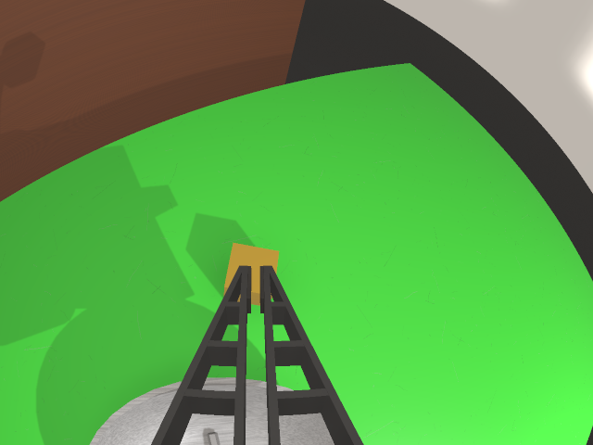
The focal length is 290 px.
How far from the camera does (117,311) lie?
6.41 inches

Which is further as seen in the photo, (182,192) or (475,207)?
(475,207)

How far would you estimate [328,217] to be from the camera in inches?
9.52

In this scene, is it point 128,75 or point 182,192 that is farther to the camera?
point 128,75

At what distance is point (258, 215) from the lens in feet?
0.744

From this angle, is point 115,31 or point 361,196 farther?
point 115,31

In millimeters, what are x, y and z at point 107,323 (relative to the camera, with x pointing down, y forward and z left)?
(69, 157, 126)

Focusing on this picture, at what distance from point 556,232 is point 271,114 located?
0.479m

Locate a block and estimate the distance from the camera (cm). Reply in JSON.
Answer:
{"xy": [254, 260], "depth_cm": 17.5}

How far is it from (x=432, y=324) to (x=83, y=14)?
63.9 centimetres

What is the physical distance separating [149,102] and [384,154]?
0.531 metres

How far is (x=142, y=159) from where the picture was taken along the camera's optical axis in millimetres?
226

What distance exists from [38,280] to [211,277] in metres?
0.140

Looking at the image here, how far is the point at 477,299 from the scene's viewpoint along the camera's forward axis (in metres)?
0.239

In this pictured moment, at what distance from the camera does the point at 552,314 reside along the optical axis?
0.846 ft

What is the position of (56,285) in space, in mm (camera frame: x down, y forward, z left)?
(47, 156, 173)

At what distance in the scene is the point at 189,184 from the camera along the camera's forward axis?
8.87 inches

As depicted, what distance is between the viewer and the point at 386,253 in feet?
0.782
